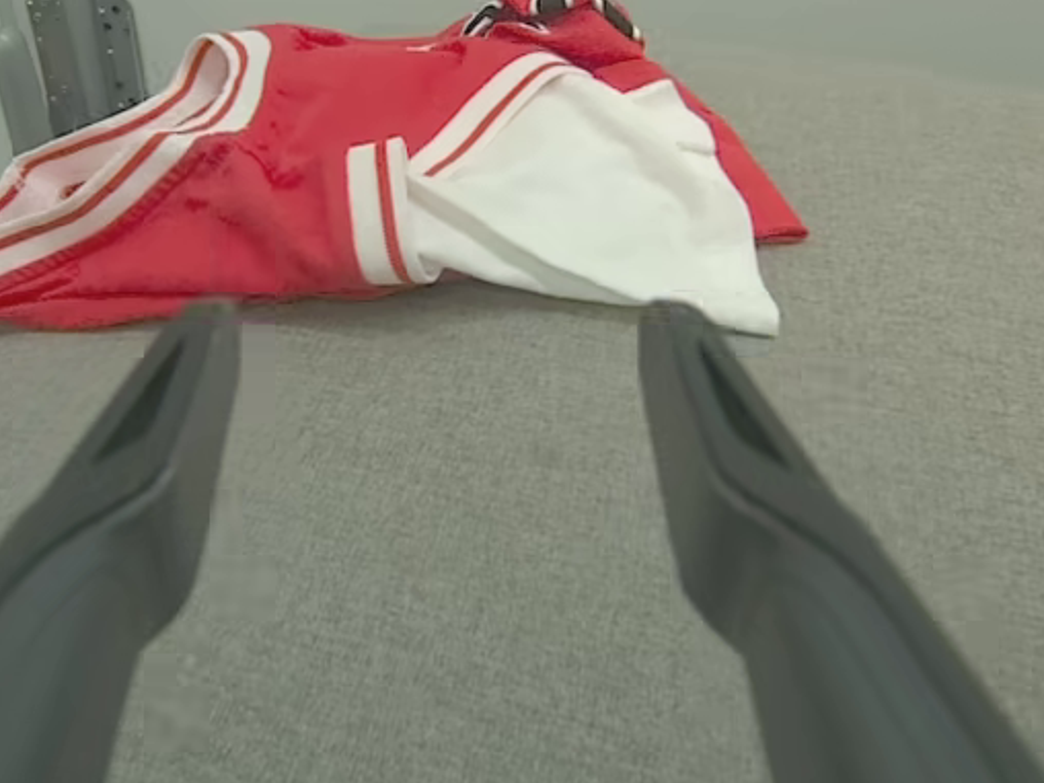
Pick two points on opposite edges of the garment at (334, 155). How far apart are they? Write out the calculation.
True size: about 27.1 cm
Opposite edges: (28, 153), (751, 160)
Size in pixels = sqrt((751 - 28)^2 + (160 - 153)^2) = 723 px
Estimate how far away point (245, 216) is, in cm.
30.6
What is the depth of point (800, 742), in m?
0.07
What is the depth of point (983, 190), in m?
0.37
